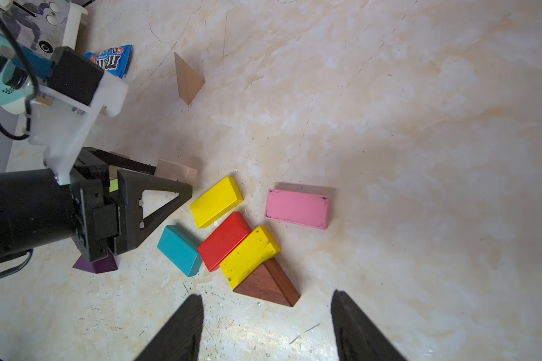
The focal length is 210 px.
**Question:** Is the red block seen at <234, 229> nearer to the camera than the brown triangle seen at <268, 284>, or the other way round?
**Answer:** The brown triangle.

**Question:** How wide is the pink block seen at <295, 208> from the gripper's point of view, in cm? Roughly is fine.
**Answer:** 3 centimetres.

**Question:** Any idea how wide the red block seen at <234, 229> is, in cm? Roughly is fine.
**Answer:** 3 centimetres.

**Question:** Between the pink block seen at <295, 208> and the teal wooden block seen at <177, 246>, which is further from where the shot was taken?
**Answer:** The teal wooden block.

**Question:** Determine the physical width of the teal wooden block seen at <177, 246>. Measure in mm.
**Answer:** 34 millimetres.

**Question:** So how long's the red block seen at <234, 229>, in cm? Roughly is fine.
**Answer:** 6 centimetres.

